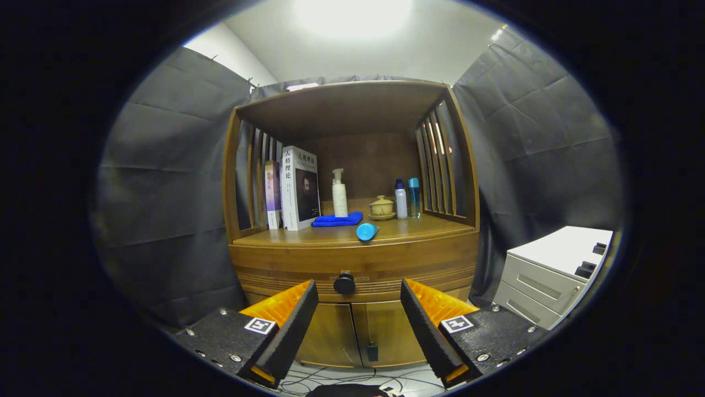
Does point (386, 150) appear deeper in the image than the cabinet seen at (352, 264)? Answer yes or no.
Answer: yes
